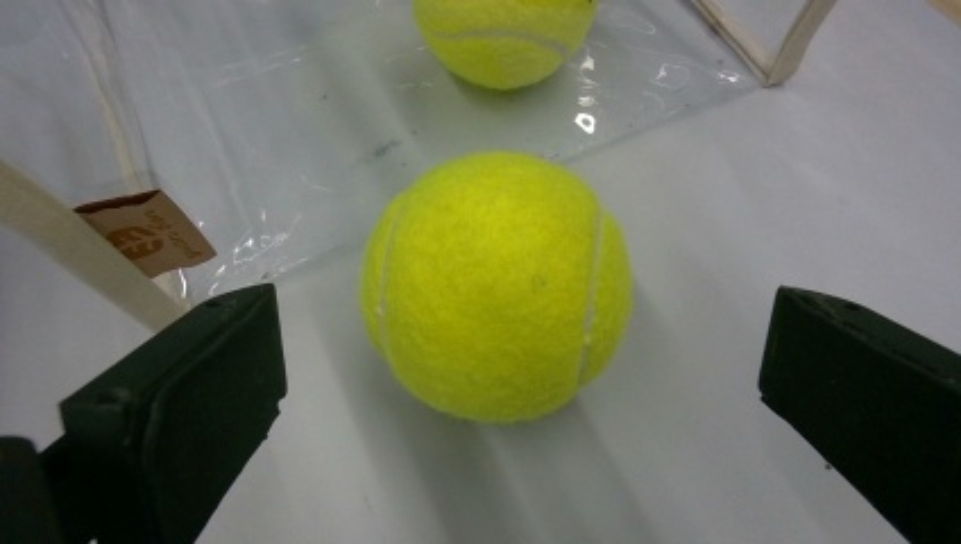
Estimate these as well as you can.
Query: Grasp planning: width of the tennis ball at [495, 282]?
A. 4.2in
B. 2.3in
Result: B. 2.3in
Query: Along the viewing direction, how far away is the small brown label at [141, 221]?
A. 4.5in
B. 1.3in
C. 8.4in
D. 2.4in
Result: A. 4.5in
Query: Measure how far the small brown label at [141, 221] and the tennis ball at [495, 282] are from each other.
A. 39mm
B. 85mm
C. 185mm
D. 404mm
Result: B. 85mm
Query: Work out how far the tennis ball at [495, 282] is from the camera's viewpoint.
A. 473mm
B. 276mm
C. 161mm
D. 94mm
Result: D. 94mm
